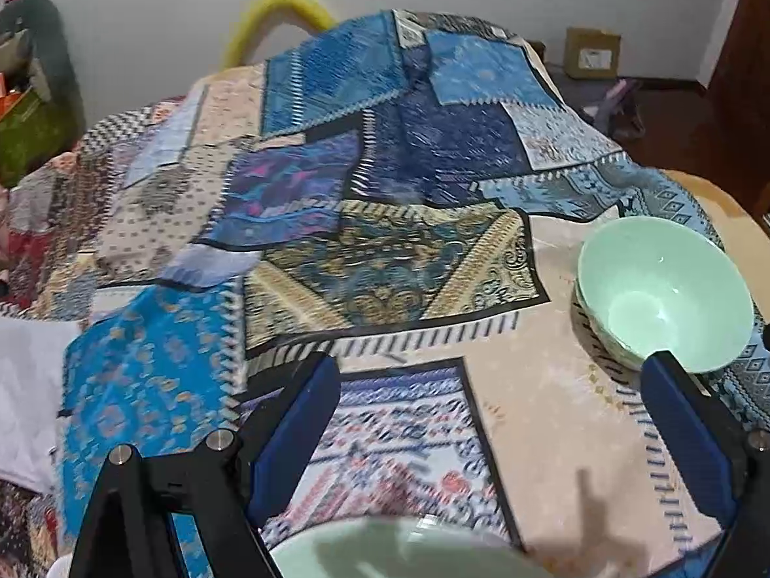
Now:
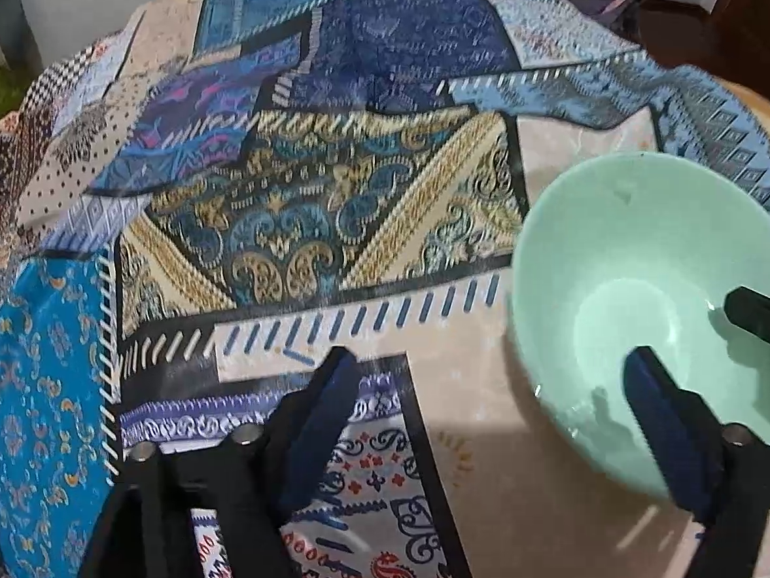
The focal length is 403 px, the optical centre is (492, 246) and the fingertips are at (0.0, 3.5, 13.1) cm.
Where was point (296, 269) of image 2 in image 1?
[394, 306]
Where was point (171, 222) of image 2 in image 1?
[297, 271]
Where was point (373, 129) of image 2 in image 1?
[429, 216]
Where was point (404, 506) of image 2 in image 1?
[463, 444]
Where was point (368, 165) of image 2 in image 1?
[438, 244]
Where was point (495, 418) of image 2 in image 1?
[518, 393]
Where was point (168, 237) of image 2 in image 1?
[297, 281]
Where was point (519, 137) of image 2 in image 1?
[531, 228]
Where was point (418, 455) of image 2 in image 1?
[472, 415]
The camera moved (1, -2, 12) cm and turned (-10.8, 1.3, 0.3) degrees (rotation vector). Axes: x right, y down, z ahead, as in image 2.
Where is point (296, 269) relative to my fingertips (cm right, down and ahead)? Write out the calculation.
Same point in image 1: (394, 306)
Lens distortion: too large to triangulate
Estimated depth ≈ 16.5 cm
Right of the camera ≈ -8.8 cm
Down from the camera ≈ 1.0 cm
From the fingertips = (right, down, depth) − fingertips = (-8.8, 1.0, 16.5) − (0.0, 3.5, 13.1) = (-8.8, -2.5, 3.4) cm
Between the fingers? no
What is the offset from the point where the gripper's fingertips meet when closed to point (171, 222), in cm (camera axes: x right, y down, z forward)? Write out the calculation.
Same point in image 1: (297, 271)
Lens distortion: too large to triangulate
Estimated depth ≈ 16.3 cm
Right of the camera ≈ -17.0 cm
Down from the camera ≈ -1.3 cm
From the fingertips = (right, down, depth) − fingertips = (-17.0, -1.3, 16.3) − (0.0, 3.5, 13.1) = (-17.0, -4.8, 3.2) cm
Between the fingers? no
